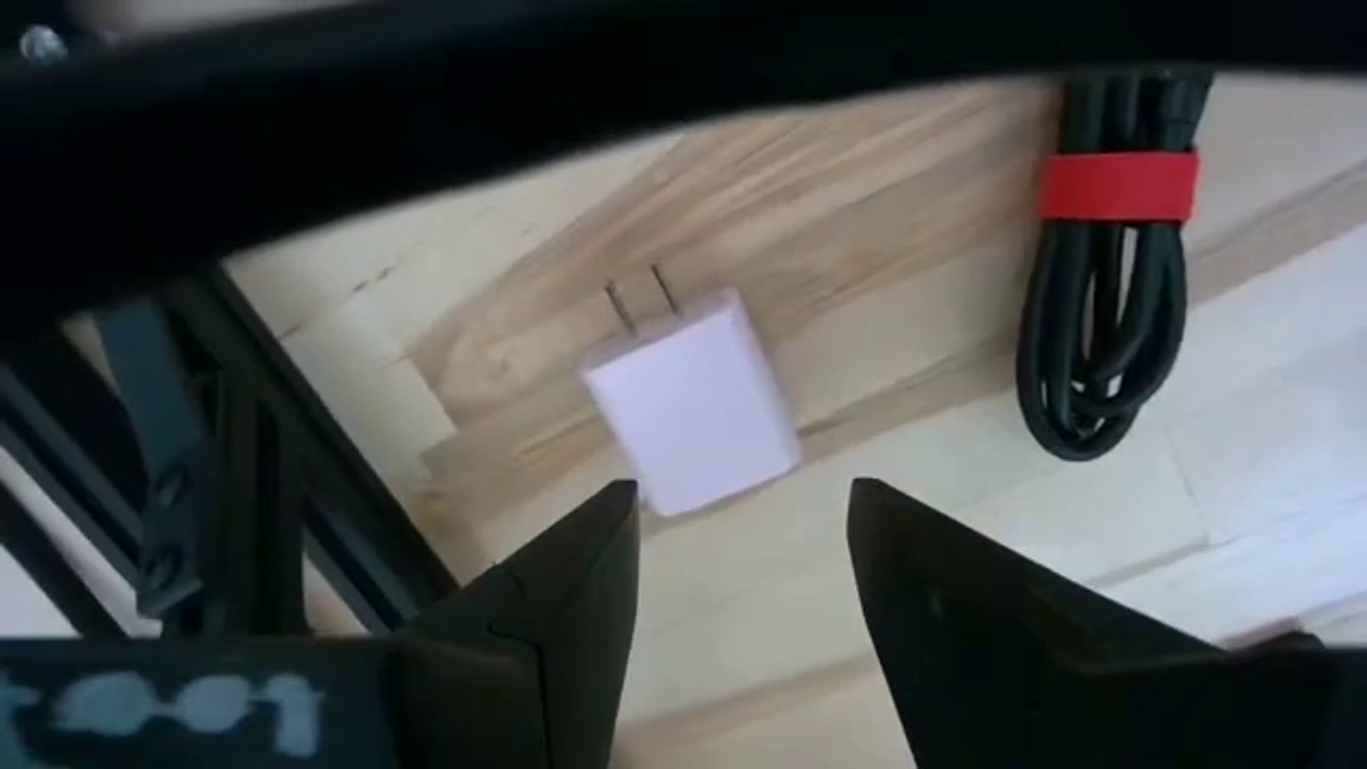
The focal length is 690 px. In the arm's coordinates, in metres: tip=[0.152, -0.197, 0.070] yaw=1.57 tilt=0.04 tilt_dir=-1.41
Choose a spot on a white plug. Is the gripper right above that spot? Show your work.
White plug: pixel (695, 400)
Where the gripper would land: (740, 379)
Error right in the image ≈ -0.011 m
Error up in the image ≈ -0.006 m
Image right, in the arm's axes = (cos(yaw), sin(yaw)) = (cos(1.57), sin(1.57)) = (0.001, 1.000)
Image up, in the arm's axes = (-sin(yaw), cos(yaw)) = (-1.000, 0.001)
Move = error right × image right + error up × image up = -0.011 × (0.001, 1.000) + (-0.006) × (-1.000, 0.001) = (0.006, -0.011) m
New position = tip + move = (0.152, -0.197) + (0.006, -0.011) = (0.158, -0.208) m
Distance to move = √(0.006² + (-0.011)²) = 0.013 m
Lined up (within 0.02 m)? 0.013 < 0.02, so yes
